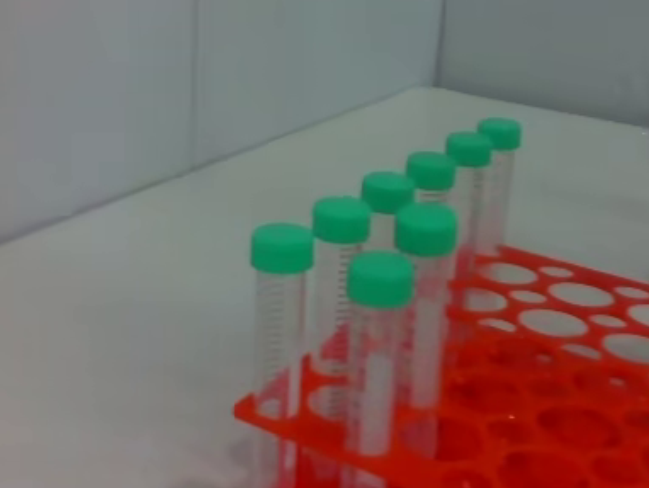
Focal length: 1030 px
[INFO] point (532, 62) → point (644, 221) length (centimeters): 31.4
[INFO] point (532, 62) depth estimate (centimeters): 98.1
[INFO] sensor-to-point (167, 228) distance (centimeters): 64.4
[INFO] depth of point (644, 221) (centimeters): 71.1
[INFO] viewer distance to point (157, 446) (centimeters): 43.0
